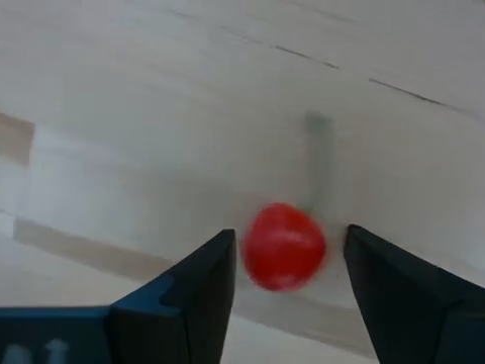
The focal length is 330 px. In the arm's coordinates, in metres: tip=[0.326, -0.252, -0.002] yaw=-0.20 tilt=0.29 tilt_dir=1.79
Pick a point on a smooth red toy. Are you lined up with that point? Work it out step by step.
Smooth red toy: at (283, 246)
Going straight down, the gripper lands at: (289, 242)
Gap right in the picture ≈ -0.001 m
Gap up in the picture ≈ 0.002 m
Picture right, in the arm's axes = (cos(yaw), sin(yaw)) = (cos(-0.20), sin(-0.20)) = (0.980, -0.199)
Picture up, in the arm's axes = (-sin(yaw), cos(yaw)) = (0.199, 0.980)
Move = gap right × picture right + gap up × picture up = -0.001 × (0.980, -0.199) + 0.002 × (0.199, 0.980) = (-0.001, 0.002) m
Target = tip + move = (0.326, -0.252) + (-0.001, 0.002) = (0.325, -0.250) m
Distance to move = √((-0.001)² + 0.002²) = 0.002 m
Lined up (within 0.02 m)? 0.002 < 0.02, so yes
